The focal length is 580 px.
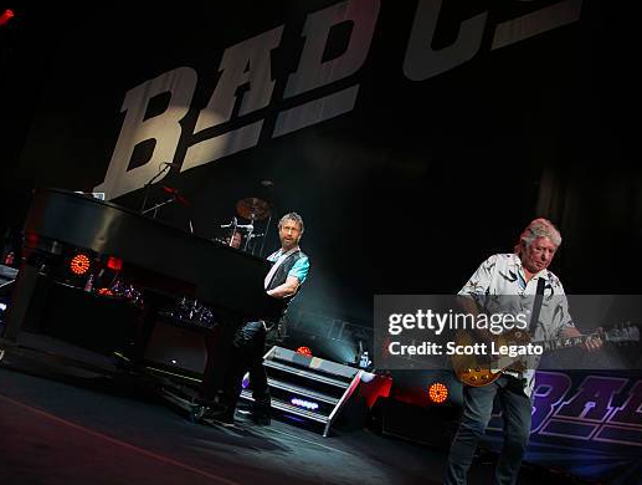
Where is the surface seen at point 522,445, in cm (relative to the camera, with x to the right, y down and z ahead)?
(102, 103, 301)

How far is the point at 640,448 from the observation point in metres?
4.92

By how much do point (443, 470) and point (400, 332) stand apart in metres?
2.18

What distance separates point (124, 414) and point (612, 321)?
460 centimetres

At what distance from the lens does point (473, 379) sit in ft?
9.46

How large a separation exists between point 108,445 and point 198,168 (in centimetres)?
653

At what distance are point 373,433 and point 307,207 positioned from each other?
3.18m

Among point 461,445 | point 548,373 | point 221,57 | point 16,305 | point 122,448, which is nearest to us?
point 122,448

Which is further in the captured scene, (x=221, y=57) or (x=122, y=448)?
(x=221, y=57)

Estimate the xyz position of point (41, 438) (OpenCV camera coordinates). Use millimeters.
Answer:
(-1070, 749, 2217)

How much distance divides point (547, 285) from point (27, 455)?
2.49m

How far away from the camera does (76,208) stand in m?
3.19

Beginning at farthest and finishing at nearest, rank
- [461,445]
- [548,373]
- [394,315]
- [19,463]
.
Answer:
[394,315], [548,373], [461,445], [19,463]

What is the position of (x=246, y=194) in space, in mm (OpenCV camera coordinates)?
(-1045, -671, 8148)

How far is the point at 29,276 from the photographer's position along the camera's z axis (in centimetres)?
348

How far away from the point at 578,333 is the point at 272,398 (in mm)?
2876

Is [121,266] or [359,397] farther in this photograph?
[359,397]

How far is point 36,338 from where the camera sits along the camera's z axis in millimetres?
5861

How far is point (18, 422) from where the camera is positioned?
233 cm

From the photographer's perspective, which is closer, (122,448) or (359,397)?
(122,448)

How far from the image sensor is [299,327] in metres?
6.88

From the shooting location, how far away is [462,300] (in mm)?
2969

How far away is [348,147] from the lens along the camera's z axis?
308 inches
